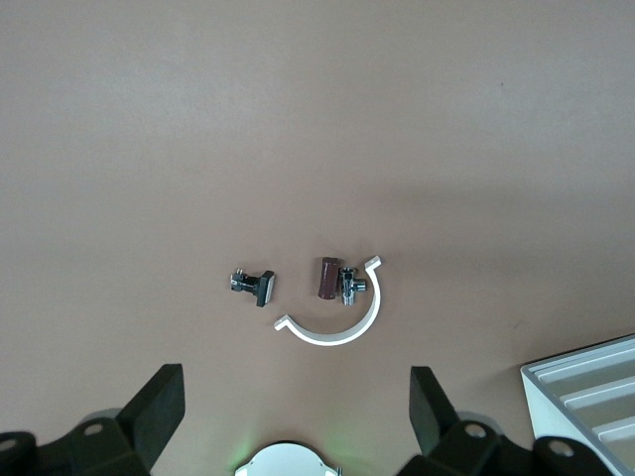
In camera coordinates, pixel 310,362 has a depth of 65.1cm.
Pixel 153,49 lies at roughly 52.0cm from the camera.
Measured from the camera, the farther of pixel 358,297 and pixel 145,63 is pixel 358,297.
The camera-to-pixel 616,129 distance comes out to 56.1cm.
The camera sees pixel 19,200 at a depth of 57.0cm.
